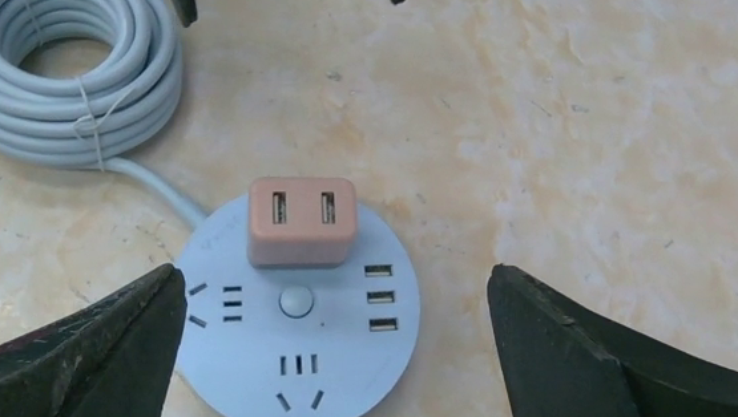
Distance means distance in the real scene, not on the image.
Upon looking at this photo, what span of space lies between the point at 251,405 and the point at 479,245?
14.0 cm

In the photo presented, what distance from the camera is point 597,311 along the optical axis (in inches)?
11.71

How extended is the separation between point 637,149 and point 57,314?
31.9 cm

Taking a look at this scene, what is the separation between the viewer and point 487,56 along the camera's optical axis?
13.58 inches

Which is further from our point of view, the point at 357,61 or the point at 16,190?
the point at 357,61

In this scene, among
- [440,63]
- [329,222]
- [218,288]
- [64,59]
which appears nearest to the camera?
[329,222]

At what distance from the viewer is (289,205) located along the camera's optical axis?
21.1cm

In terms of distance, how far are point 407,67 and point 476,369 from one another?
17.1 cm

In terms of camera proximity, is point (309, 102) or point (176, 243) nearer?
point (176, 243)

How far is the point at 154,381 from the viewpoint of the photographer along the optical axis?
12.7 cm

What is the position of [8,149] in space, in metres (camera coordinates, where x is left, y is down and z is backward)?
(0.161, -0.026, -0.251)

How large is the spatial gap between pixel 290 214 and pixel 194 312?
0.213ft

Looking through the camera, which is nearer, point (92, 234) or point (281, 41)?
point (92, 234)

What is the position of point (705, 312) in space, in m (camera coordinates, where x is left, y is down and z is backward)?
(-0.178, 0.055, -0.307)

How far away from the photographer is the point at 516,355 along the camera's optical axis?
5.06 inches

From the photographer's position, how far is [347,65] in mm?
327

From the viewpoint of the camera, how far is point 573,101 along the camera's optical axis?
1.126 feet

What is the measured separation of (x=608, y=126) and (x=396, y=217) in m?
0.144

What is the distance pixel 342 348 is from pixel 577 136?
19.1 centimetres

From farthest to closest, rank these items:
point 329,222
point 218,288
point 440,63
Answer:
point 440,63
point 218,288
point 329,222

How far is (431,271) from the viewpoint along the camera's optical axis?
0.291 m

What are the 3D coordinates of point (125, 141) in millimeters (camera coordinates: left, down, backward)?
(115, -32, -268)

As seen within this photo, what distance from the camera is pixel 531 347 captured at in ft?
0.391
